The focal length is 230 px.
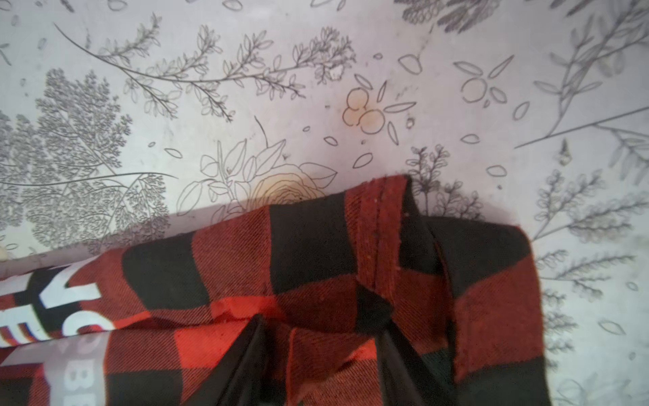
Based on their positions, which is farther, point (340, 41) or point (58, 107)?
point (58, 107)

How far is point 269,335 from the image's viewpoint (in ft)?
0.298

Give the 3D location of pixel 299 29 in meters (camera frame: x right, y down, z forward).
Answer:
(-0.008, -0.060, 0.087)

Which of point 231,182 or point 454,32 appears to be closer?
point 454,32

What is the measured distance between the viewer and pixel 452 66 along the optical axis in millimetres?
81

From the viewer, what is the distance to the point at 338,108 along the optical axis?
90 millimetres

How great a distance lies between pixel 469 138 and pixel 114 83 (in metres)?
0.153

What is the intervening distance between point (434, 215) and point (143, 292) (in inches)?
5.20

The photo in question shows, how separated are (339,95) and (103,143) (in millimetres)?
115

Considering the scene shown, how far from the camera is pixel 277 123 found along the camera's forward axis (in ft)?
0.312

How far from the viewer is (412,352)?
0.233 ft

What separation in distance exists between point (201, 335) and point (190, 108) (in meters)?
0.094

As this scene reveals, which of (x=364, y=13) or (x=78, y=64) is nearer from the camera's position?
(x=364, y=13)

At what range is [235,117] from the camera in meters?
0.097

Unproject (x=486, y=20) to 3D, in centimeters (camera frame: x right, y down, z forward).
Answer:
(5.6, -5.7, 7.7)

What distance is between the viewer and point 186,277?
99 mm

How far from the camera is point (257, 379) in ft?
0.274
